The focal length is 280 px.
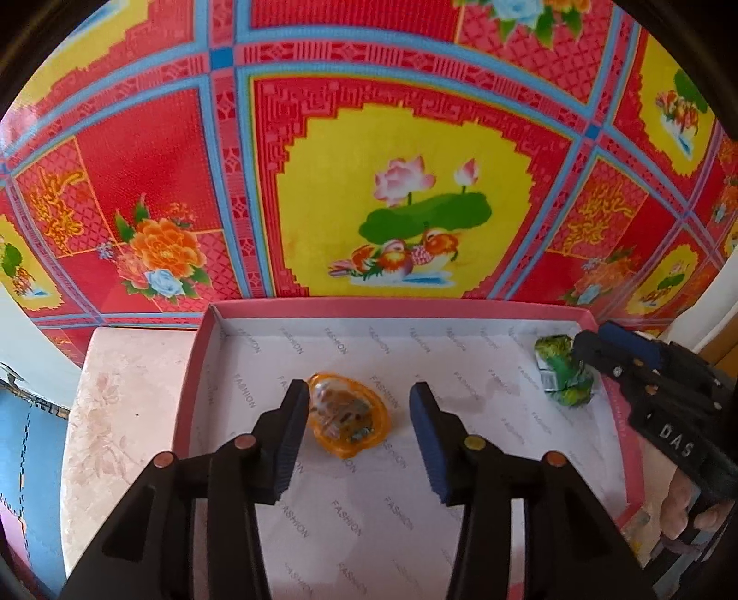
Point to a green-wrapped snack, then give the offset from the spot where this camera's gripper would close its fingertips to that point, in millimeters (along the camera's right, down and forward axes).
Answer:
(563,370), offset (135, 2, 15)

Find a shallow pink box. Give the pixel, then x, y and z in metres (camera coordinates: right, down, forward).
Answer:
[392, 306], at (0.020, -0.005, 0.162)

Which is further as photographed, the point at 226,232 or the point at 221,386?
the point at 221,386

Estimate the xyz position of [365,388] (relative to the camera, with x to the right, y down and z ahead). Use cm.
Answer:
(0.4, 3.6, 13.4)

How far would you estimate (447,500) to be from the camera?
6.3 centimetres

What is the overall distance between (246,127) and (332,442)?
0.14 meters

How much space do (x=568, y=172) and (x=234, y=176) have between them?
0.15m

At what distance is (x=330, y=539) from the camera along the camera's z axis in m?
0.11

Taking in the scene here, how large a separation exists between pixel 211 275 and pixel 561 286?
22.0cm

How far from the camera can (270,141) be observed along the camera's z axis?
83mm

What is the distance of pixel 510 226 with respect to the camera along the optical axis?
12.0 centimetres

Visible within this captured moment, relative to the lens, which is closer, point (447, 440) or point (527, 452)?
point (447, 440)

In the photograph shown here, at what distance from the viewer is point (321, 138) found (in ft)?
0.28

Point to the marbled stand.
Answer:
(124, 415)

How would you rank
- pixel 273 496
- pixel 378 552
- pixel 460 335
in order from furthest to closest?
pixel 460 335 → pixel 378 552 → pixel 273 496

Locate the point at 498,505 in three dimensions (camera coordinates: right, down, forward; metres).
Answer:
(0.034, 0.045, 0.050)

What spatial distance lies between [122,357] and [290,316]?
131mm

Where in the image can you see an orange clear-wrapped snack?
[348, 418]

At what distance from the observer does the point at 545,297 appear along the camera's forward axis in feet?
0.55

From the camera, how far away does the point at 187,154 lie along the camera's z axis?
0.08 metres

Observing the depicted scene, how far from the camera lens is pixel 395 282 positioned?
150 millimetres
